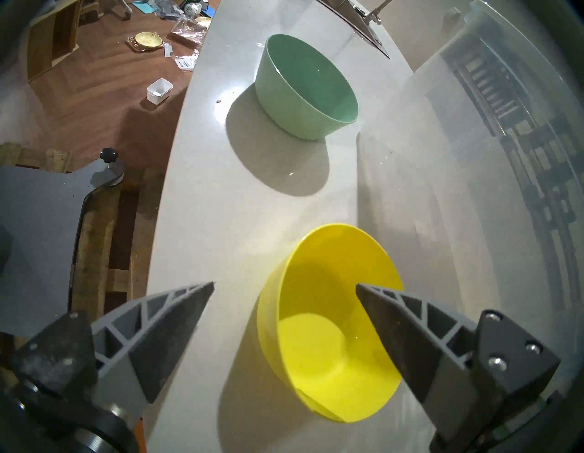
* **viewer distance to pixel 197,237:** 5.5 inches
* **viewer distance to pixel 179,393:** 4.1 inches
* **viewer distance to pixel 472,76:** 6.9 inches
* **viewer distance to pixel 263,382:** 5.2 inches
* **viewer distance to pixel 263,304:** 5.0 inches
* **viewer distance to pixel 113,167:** 27.4 inches
